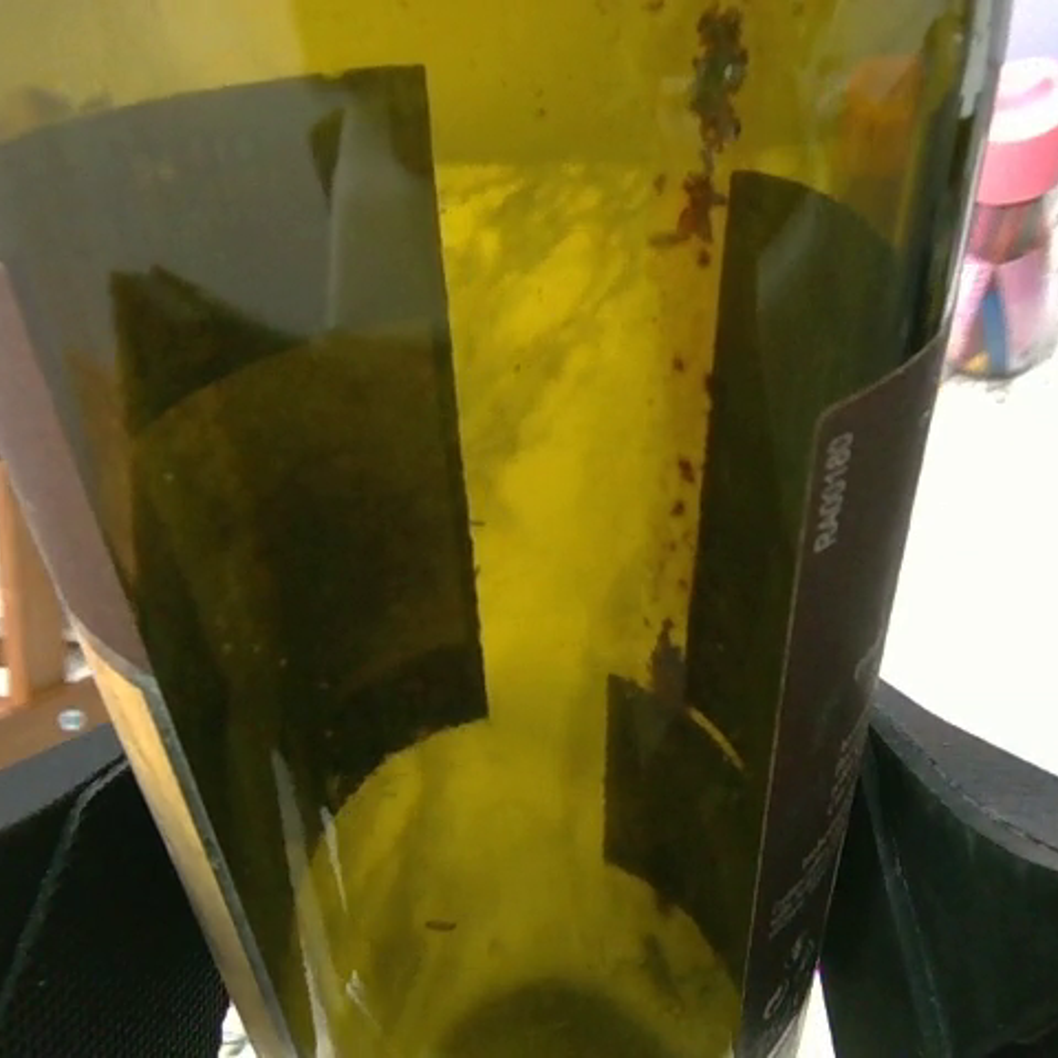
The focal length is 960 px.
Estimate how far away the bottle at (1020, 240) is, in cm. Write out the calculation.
True size ≈ 12.9 cm
Opposite edges: (995, 378), (1053, 59)
Size in pixels = √((1053 - 995)² + (378 - 59)²) = 324 px
Distance from the camera = focal length · true size / size in pixels = 960 · 12.9 / 324 = 38.2 cm
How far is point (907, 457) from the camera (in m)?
0.068
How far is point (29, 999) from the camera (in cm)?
7.2
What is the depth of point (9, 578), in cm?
32.4
